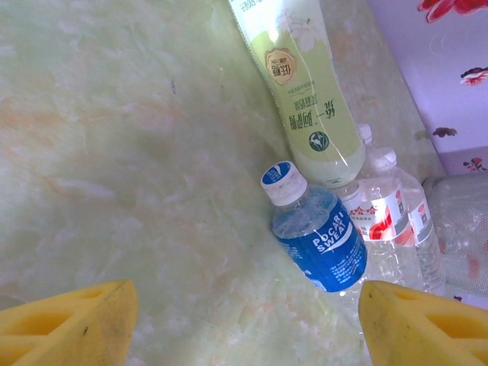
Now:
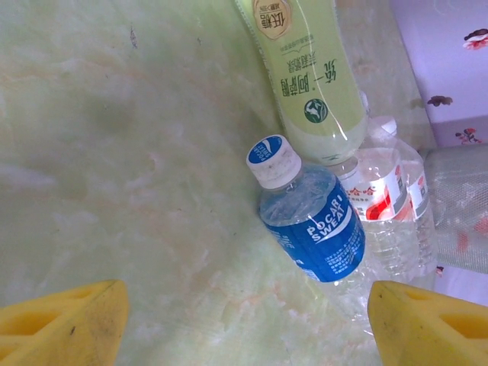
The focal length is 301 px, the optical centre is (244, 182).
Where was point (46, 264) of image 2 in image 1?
[105, 258]
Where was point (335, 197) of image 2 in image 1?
[337, 213]
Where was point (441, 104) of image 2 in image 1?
[445, 135]
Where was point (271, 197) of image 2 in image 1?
[282, 214]
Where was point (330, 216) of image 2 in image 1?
[332, 229]
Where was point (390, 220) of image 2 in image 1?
[392, 241]
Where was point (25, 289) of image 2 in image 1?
[90, 276]
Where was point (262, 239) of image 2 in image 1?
[275, 252]
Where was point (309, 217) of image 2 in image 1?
[314, 230]
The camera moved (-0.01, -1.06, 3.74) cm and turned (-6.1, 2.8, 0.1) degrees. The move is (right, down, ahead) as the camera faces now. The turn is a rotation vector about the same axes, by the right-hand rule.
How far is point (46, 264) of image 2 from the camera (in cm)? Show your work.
Match in image 1: (105, 258)
Lens distortion: small
With the camera's turn undone = (105, 258) rotated by (6.1, -2.8, -0.1) degrees = (90, 226)
Disparity in x = 90 − 46 = 44 px
Pixels from centre = 90 − 244 = -154 px
Depth = (focal length × move right − pixels from centre × move ahead) ÷ disparity = (301 × (-0.01) − (-154) × 3.74) ÷ 44 = (-3.01 − (-575.96)) ÷ 44 = 572.95 ÷ 44 = 13.0 cm
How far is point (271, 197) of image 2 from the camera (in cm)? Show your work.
Match in image 1: (282, 214)
Lens distortion: small
With the camera's turn undone = (282, 214) rotated by (6.1, -2.8, -0.1) degrees = (267, 182)
Disparity in y = 182 − 197 = -15 px
Pixels from centre = 182 − 182 = 0 px
Depth = (focal length × move down − pixels from centre × move ahead) ÷ disparity = (301 × (-1.06) − 0 × 3.74) ÷ (-15) = (-319.06 − 0) ÷ (-15) = -319.06 ÷ (-15) = 21.3 cm
